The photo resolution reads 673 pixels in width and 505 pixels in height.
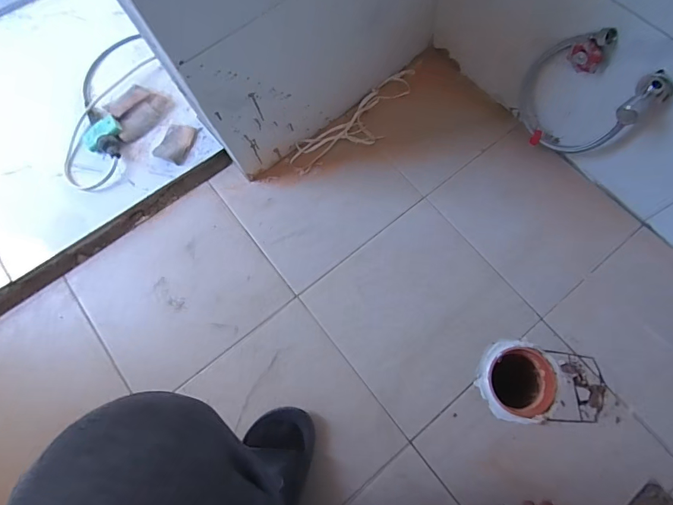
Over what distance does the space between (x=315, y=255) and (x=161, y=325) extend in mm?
285

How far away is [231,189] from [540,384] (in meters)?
0.67

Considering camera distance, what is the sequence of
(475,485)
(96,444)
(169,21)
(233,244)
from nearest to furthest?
(96,444) < (169,21) < (475,485) < (233,244)

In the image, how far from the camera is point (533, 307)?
2.077ft

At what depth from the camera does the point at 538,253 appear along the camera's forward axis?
0.68m

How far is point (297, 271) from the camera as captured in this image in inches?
27.32

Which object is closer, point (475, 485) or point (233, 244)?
point (475, 485)

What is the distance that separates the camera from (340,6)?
23.16 inches

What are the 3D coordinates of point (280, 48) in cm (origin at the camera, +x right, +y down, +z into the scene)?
(-8.1, -30.4, 58.1)

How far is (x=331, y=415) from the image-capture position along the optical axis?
1.986ft

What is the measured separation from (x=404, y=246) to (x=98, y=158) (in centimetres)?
60.7

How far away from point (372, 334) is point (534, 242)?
1.165ft

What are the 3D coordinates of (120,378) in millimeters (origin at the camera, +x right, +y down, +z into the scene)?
(-346, 205, 663)

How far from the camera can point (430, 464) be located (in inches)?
22.47

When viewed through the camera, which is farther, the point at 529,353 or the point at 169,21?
the point at 529,353

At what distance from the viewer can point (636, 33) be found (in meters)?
0.49

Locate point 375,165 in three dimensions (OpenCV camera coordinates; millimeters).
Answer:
(79, -173, 752)

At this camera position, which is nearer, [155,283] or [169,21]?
[169,21]

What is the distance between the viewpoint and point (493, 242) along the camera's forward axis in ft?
2.28

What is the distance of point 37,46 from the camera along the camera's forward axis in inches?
39.47

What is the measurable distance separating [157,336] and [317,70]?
0.53 metres

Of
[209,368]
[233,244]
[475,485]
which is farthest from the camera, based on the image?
[233,244]

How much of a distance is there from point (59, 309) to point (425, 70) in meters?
0.87
